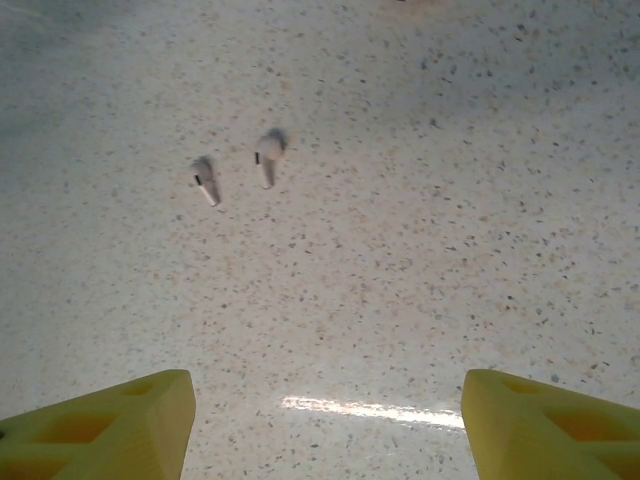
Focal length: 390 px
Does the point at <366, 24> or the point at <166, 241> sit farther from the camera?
the point at <166, 241>
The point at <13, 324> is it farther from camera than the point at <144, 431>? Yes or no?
yes
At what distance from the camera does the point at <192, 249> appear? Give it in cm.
28.6 cm
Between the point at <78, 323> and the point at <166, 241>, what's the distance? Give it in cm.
13.4 cm
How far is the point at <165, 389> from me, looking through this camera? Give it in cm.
8.0 cm
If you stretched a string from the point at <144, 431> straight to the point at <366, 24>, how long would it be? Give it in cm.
22.7 cm
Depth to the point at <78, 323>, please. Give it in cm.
34.7 cm
